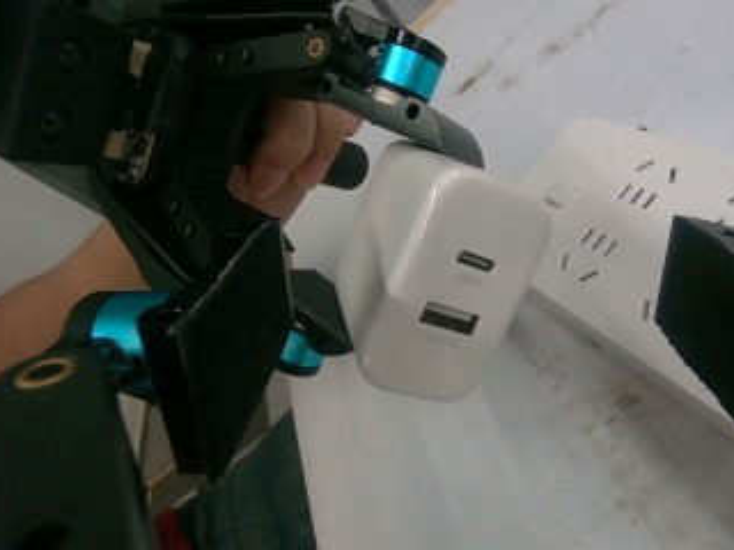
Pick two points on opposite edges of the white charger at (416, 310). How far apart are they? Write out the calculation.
True span ≈ 5.5 cm
Opposite edges: (384, 389), (475, 169)
Span in the image = √((475 - 384)² + (389 - 169)²) = 238 px
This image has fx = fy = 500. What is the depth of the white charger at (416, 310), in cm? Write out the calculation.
Depth = focal length × true span / span in the image = 500 × 5.5 / 238 = 11.6 cm
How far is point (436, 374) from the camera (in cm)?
11.7
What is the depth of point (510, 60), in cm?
36.9
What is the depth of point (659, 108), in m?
0.26
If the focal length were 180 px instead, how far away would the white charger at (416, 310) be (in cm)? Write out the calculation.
Depth = focal length × true span / span in the image = 180 × 5.5 / 238 = 4.2 cm
